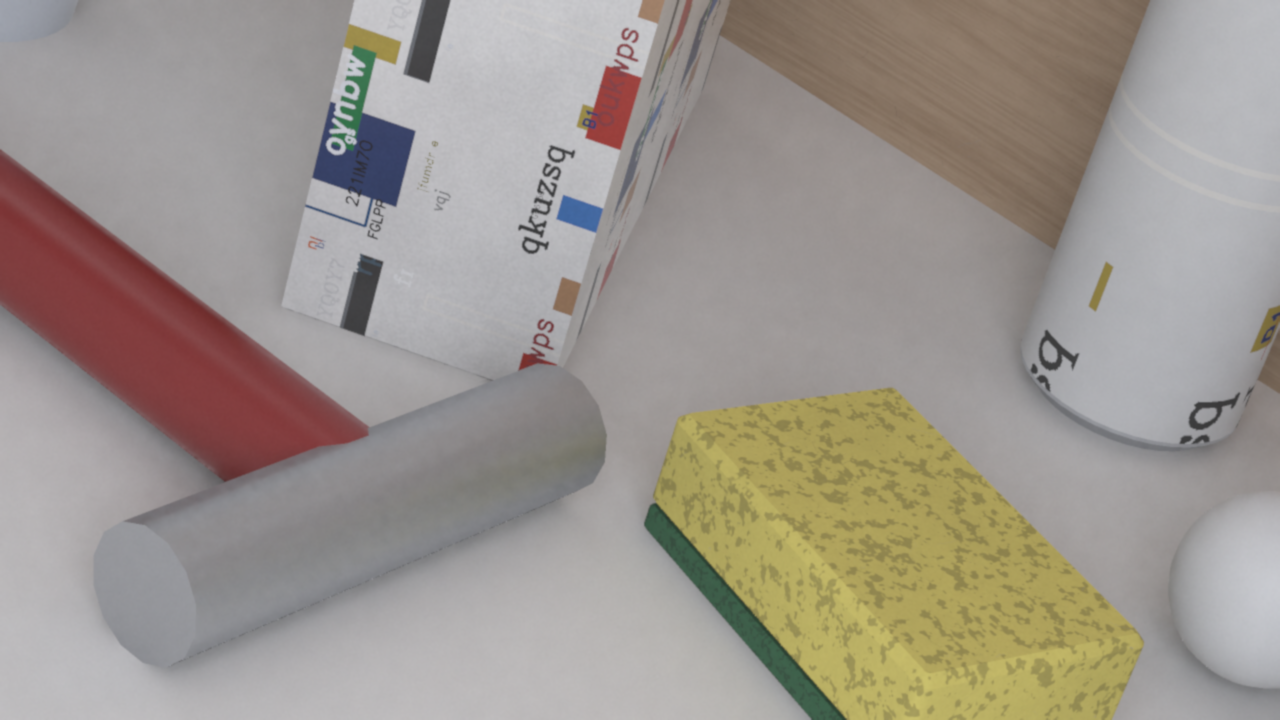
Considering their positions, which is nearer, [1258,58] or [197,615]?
[197,615]

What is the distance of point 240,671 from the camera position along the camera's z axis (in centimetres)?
57.9

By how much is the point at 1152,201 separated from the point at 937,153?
0.411ft

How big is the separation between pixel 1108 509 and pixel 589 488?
0.398 feet

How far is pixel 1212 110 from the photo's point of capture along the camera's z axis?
68.5cm

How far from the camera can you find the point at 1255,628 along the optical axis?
2.090ft

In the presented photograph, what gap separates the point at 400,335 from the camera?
681mm

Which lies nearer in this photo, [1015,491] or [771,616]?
[771,616]

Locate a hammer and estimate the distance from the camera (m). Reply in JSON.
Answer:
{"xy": [272, 441], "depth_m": 0.606}

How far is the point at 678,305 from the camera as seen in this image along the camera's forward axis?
28.74 inches

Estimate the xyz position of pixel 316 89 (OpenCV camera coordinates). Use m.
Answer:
(-0.077, -0.064, 0.772)

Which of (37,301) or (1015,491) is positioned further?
(1015,491)

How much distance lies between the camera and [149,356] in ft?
2.038

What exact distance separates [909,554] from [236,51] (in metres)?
0.246

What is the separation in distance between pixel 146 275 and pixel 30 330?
35 mm

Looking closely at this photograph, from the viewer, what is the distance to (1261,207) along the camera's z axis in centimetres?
69.4

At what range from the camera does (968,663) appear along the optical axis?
1.935 feet

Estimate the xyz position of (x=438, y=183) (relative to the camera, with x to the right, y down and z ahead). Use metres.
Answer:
(-0.041, -0.036, 0.663)
